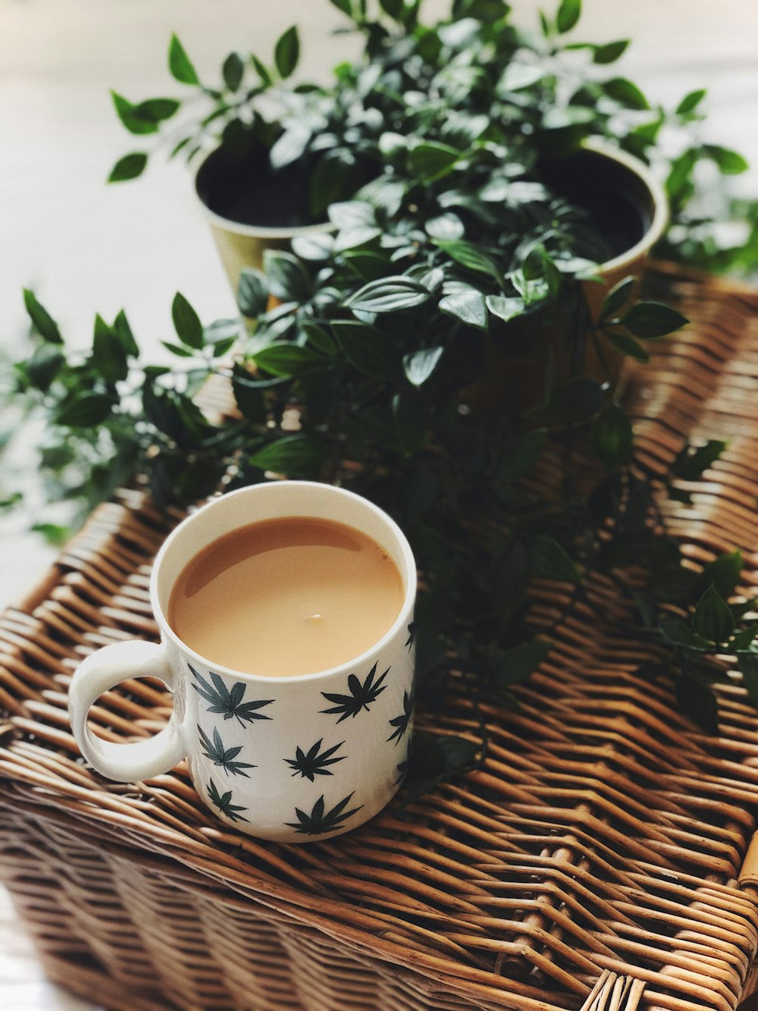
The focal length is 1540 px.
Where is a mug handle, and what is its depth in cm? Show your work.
Location: (108, 679)
Edge pixels: (111, 645), (136, 780)
Span in pixels = sqrt((136 - 111)^2 + (780 - 645)^2) = 137 px
Real span ≈ 4.4 cm
Distance from the camera = focal length * real span / span in pixels = 1540 * 4.4 / 137 = 49.5 cm
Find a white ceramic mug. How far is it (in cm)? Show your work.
Location: (263, 718)
Edge pixels: (263, 485), (269, 836)
Span in pixels = sqrt((269 - 263)^2 + (836 - 485)^2) = 351 px
Real span ≈ 11.2 cm
Distance from the camera = focal length * real span / span in pixels = 1540 * 11.2 / 351 = 49.1 cm
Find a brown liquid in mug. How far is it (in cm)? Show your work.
Location: (287, 598)
Edge pixels: (168, 610), (402, 585)
Span in pixels = sqrt((402 - 168)^2 + (610 - 585)^2) = 235 px
Real span ≈ 7.8 cm
Distance from the camera = focal length * real span / span in pixels = 1540 * 7.8 / 235 = 51.1 cm
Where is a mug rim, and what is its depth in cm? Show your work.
Location: (287, 677)
Edge pixels: (150, 598), (417, 574)
Span in pixels = sqrt((417 - 150)^2 + (598 - 574)^2) = 268 px
Real span ≈ 8.4 cm
Distance from the camera = focal length * real span / span in pixels = 1540 * 8.4 / 268 = 48.3 cm
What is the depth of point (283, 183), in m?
0.686
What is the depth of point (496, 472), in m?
0.565
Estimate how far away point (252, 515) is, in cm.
52.9
